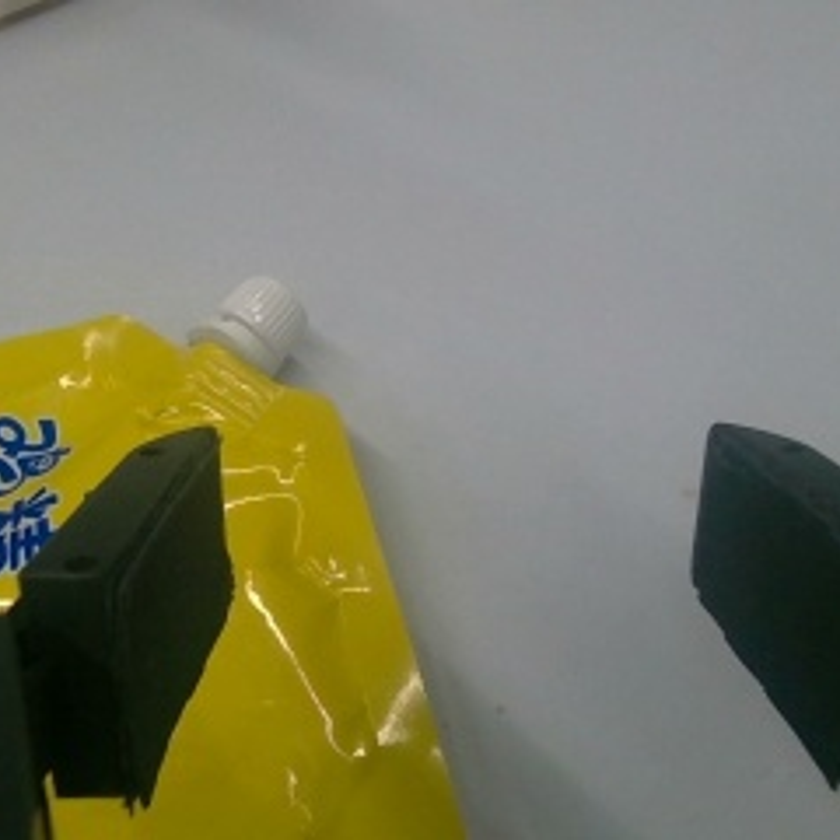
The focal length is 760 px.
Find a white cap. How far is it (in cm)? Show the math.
Location: (253, 323)
Edge pixels: (224, 300), (286, 361)
Size in the image = √((286 − 224)² + (361 − 300)²) = 87 px
Real size ≈ 2.0 cm
Depth = focal length × real size / size in the image = 760 × 2.0 / 87 = 17.5 cm
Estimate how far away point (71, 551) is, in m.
0.068
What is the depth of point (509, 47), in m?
0.295
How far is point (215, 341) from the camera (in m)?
0.173
